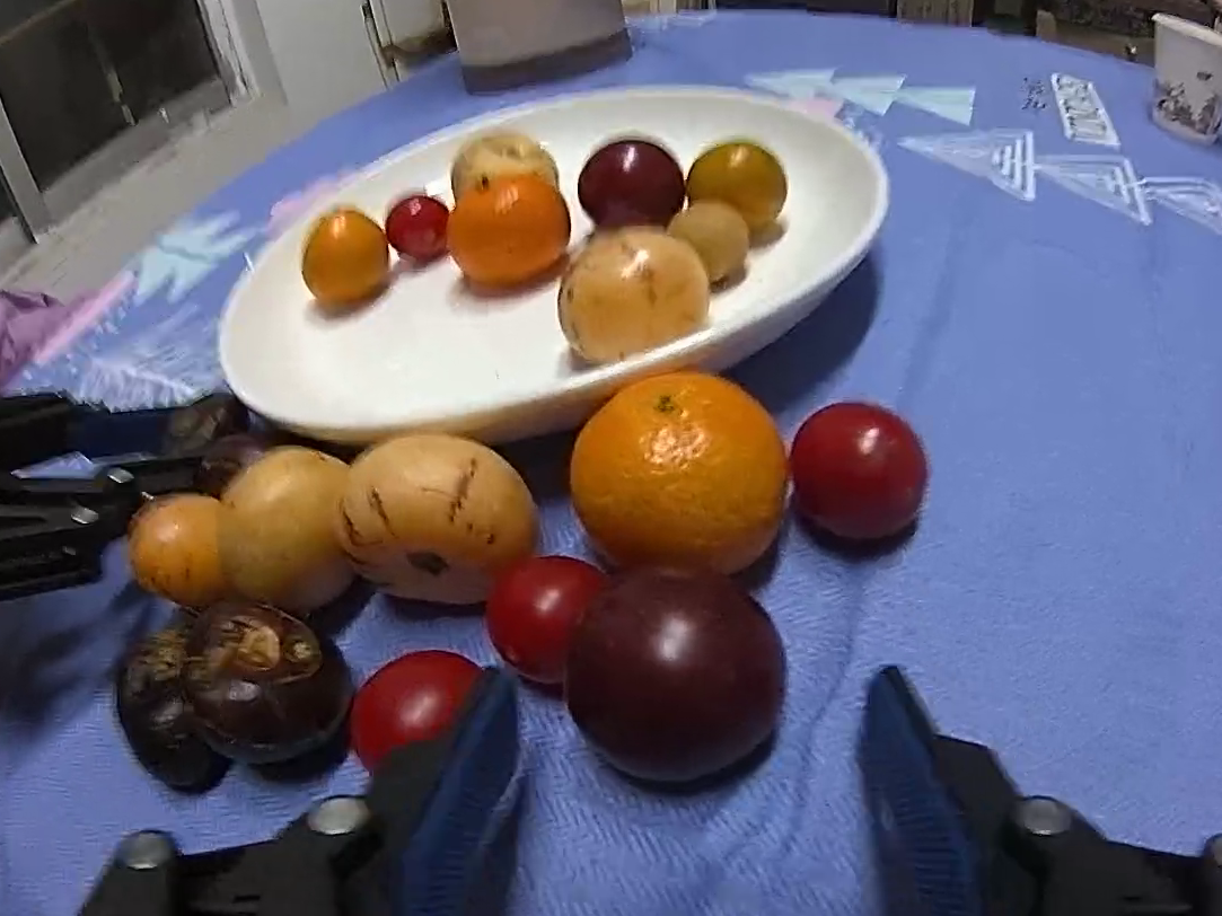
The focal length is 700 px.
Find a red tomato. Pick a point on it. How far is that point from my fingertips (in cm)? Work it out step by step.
Where the fingertips would meet: pixel (692, 699), depth ≈ 12.9 cm
Red tomato: pixel (858, 455), depth ≈ 14.5 cm
Forward = object depth - fingertip depth = 14.5 - 12.9 = 1.6 cm
Right of the fingertips ≈ 3.6 cm
Down from the fingertips ≈ -4.8 cm
Total distance = √(forward² + right² + down²) = √(1.6² + 3.6² + (-4.8)²) = 6.2 cm
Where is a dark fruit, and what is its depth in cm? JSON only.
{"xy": [676, 663], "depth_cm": 11.1}
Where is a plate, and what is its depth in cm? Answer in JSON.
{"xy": [438, 353], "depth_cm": 22.2}
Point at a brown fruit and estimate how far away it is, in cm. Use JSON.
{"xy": [431, 516], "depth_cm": 13.5}
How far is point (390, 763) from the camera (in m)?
0.087
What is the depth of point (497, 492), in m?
0.140
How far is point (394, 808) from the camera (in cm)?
7.8
